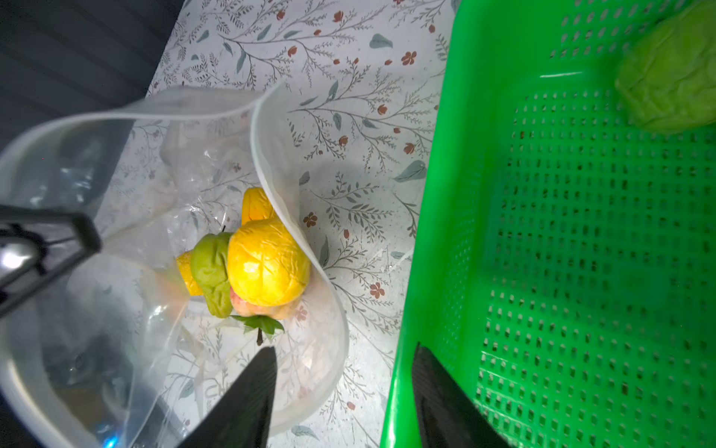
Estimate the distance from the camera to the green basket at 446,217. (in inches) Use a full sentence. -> In this image, the depth of the green basket at 446,217 is roughly 5.6 inches.
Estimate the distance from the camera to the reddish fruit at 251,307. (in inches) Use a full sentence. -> In this image, the depth of the reddish fruit at 251,307 is roughly 7.5 inches.
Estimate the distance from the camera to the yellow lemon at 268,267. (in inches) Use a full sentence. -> In this image, the depth of the yellow lemon at 268,267 is roughly 6.5 inches.
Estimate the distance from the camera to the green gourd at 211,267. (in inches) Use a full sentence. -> In this image, the depth of the green gourd at 211,267 is roughly 9.3 inches.
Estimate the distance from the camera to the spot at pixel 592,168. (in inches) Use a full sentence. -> In this image, the depth of the spot at pixel 592,168 is roughly 7.6 inches.
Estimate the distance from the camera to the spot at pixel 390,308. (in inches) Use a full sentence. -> In this image, the depth of the spot at pixel 390,308 is roughly 9.2 inches.
